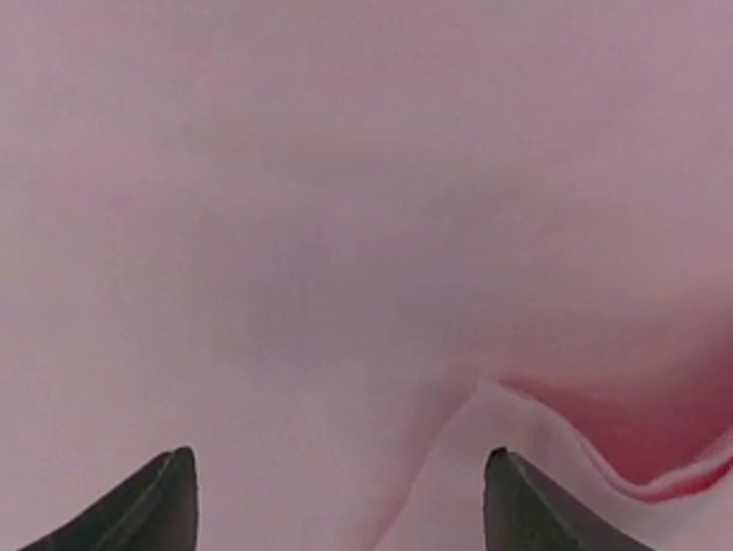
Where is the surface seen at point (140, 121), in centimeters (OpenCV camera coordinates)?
(-4.7, -3.1, 19.7)

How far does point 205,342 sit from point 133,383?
0.78 inches

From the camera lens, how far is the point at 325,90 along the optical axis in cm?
19.1

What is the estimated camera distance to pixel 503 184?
0.629 ft

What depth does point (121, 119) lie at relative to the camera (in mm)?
197

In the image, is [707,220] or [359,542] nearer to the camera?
[707,220]

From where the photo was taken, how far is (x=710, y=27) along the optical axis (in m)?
0.182

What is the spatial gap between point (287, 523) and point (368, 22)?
11.0cm

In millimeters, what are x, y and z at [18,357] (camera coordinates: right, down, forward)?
(-79, 19, 211)

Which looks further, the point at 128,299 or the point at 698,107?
the point at 128,299

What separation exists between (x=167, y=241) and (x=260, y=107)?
0.114ft

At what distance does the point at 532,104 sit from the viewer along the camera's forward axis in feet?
0.616

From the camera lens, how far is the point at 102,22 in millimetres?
193

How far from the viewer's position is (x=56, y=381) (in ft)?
0.693

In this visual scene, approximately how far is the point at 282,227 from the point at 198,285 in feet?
0.074

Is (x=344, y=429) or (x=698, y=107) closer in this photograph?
(x=698, y=107)

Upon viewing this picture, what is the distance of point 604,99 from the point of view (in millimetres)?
186

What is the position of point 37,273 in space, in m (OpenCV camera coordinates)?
(-0.072, 0.000, 0.206)

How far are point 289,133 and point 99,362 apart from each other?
0.067 m

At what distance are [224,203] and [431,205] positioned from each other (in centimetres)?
4.3

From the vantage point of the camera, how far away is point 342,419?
20.6cm
